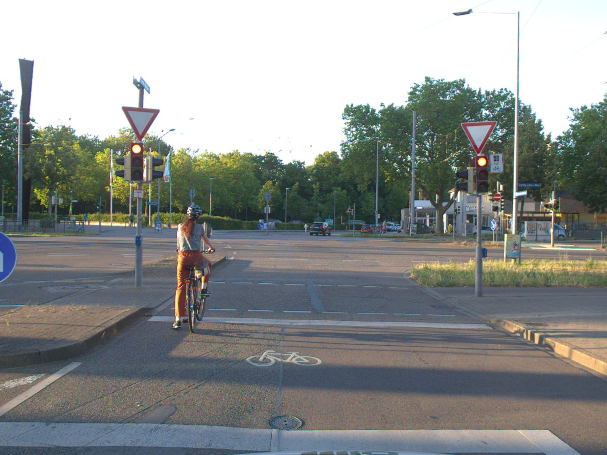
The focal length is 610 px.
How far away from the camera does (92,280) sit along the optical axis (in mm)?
16246

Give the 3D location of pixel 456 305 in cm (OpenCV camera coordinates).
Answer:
(326, 157, 1295)

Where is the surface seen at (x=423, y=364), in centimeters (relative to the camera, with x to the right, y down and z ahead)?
(140, 152, 714)

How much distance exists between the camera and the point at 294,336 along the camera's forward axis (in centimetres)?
875

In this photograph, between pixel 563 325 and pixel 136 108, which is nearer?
pixel 563 325

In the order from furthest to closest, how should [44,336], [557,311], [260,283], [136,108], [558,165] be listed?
1. [558,165]
2. [260,283]
3. [136,108]
4. [557,311]
5. [44,336]

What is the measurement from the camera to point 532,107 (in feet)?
196

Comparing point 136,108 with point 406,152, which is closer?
point 136,108

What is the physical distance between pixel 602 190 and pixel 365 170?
25.4 meters

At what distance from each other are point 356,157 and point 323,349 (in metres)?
59.2

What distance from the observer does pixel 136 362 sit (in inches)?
273

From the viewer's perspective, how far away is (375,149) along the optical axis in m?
66.5

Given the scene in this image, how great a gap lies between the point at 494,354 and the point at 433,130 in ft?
202

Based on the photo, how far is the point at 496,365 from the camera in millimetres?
7012

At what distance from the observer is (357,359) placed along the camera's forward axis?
7.33 meters

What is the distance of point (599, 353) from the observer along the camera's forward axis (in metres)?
7.19

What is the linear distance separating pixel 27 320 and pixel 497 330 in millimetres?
7024

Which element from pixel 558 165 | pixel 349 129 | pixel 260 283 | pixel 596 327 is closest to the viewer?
pixel 596 327

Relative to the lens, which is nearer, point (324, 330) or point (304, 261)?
point (324, 330)

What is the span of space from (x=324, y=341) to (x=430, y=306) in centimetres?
486

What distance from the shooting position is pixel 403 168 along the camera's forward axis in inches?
2769

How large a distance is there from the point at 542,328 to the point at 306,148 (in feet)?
99.5

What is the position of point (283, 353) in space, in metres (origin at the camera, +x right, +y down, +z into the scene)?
(-0.24, 1.48, 7.57)
